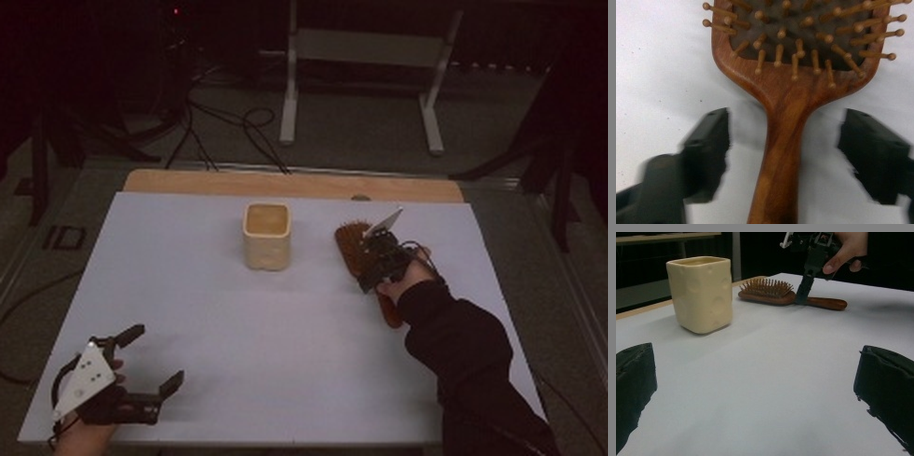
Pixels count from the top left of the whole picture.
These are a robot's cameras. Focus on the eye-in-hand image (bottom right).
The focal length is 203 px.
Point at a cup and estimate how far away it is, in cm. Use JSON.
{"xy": [701, 292], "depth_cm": 29.8}
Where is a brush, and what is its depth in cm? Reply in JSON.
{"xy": [767, 290], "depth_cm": 45.4}
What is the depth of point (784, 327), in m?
0.35
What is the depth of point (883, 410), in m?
0.08
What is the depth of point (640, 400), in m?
0.08
